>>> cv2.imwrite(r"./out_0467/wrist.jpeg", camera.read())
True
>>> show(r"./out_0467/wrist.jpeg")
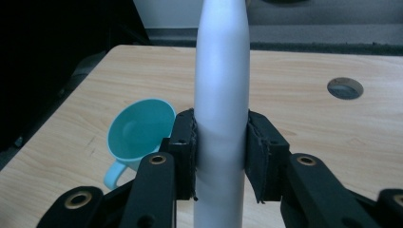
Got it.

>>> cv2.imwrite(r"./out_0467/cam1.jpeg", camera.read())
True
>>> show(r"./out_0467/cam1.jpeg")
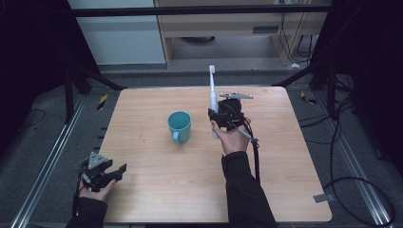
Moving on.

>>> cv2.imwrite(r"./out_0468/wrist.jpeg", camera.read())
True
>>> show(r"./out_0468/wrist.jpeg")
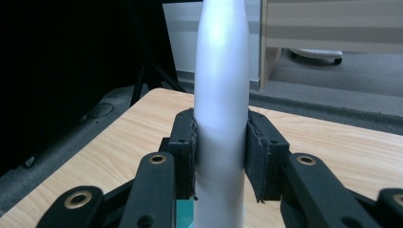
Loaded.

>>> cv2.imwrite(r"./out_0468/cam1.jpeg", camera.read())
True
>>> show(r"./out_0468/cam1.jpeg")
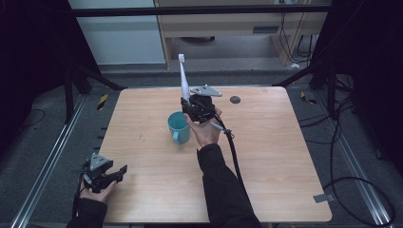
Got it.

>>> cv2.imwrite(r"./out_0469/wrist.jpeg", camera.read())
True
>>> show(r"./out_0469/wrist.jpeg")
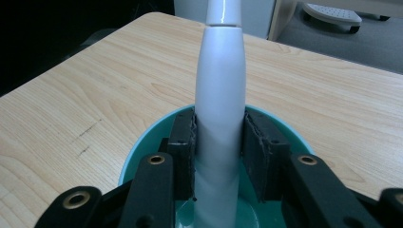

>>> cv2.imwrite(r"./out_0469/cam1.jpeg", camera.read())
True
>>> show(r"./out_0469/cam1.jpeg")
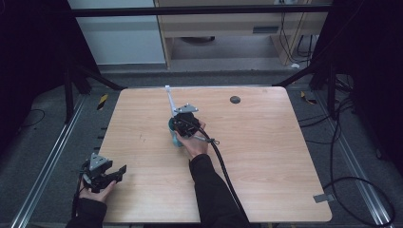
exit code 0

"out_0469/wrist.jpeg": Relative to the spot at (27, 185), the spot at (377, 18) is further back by 1.40m.
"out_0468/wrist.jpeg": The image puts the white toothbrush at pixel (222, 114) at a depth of 0.09m.
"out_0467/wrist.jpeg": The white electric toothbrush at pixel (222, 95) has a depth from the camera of 0.08m.
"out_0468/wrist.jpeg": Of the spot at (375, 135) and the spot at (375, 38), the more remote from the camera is the spot at (375, 38).
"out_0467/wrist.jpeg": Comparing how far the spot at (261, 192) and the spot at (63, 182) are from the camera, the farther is the spot at (63, 182).
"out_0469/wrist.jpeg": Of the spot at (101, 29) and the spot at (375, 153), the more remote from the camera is the spot at (101, 29).
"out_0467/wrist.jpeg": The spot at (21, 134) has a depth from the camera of 1.21m.
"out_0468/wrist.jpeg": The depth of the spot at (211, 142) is 0.09m.
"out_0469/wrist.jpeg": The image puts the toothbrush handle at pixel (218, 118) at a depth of 0.09m.
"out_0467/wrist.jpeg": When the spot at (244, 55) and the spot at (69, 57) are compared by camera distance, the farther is the spot at (69, 57).
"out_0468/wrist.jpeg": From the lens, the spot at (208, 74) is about 0.08m away.
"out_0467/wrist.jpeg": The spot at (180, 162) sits 0.07m from the camera.
